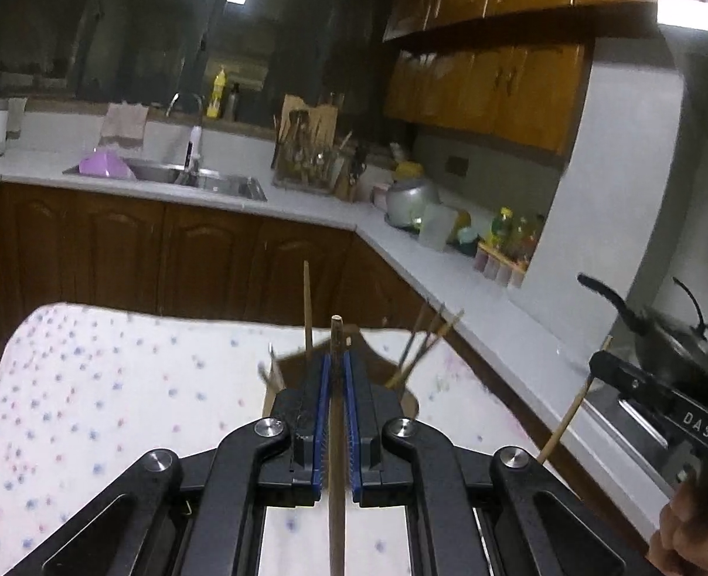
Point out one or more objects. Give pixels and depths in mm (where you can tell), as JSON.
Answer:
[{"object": "dotted cloth", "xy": [116, 398], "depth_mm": 375}, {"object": "brown holder", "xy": [288, 368]}, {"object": "dark chopstick", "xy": [337, 498]}]

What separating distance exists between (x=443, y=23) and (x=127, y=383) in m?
1.563

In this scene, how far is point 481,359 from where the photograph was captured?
728mm

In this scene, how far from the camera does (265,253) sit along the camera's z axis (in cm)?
131.2

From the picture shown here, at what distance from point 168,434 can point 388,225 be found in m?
1.269

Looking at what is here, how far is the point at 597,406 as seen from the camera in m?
0.566

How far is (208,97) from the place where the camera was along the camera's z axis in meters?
1.517

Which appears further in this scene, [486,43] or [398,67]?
[398,67]

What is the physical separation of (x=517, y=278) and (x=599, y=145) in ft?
1.594

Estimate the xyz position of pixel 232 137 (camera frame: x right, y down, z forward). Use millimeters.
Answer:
(-570, -711, 1546)

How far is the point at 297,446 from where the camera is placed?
75 millimetres

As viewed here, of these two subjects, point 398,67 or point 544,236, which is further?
point 398,67

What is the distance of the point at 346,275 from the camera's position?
56.00 inches

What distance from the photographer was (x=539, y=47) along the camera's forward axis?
2.852 ft

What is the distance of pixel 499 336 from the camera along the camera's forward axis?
30.65 inches

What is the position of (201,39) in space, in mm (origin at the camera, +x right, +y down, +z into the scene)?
(-764, -1259, 1404)

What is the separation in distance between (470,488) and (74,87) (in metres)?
2.162

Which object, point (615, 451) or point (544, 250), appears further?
point (544, 250)
